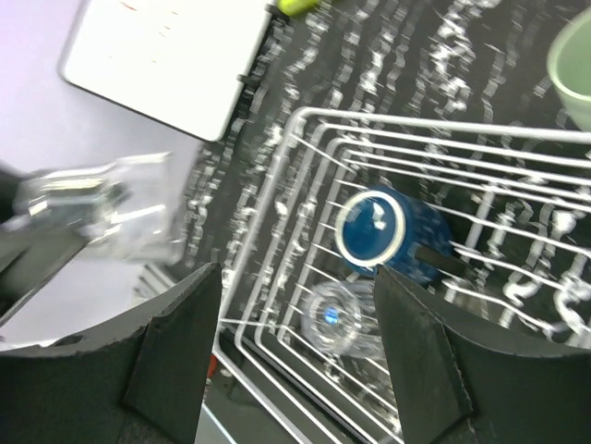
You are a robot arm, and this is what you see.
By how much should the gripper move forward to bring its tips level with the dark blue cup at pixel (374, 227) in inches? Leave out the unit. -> 5.1
